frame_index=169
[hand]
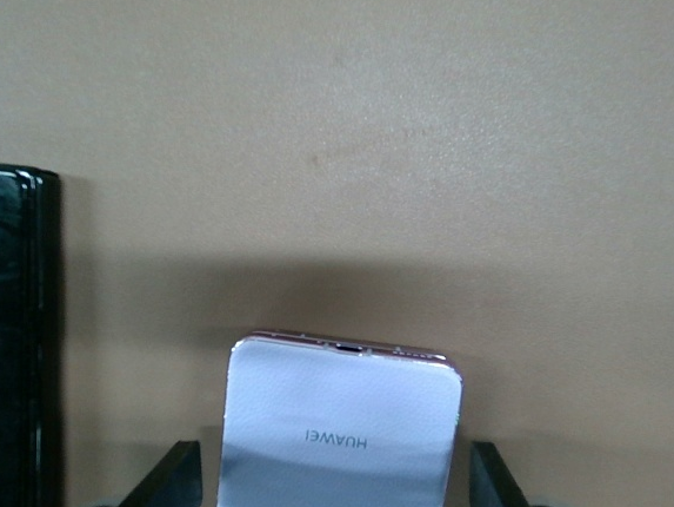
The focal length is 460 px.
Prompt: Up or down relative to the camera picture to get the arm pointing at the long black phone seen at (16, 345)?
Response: up

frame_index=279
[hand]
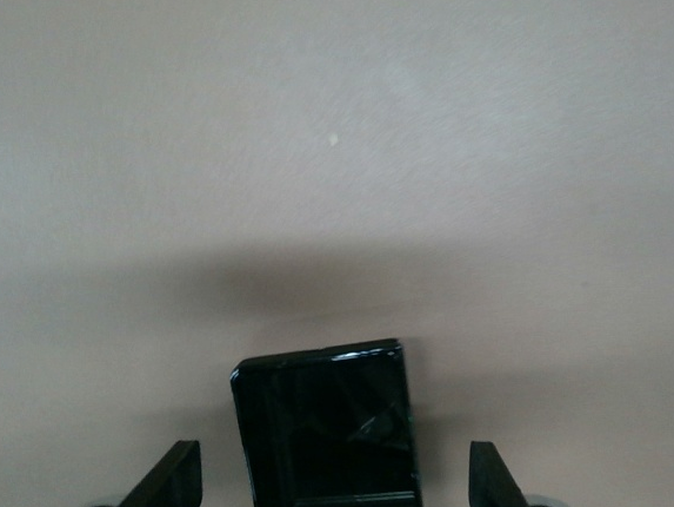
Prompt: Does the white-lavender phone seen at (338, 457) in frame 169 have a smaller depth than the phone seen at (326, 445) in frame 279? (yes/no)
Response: yes

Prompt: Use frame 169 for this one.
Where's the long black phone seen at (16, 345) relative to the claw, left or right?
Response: left

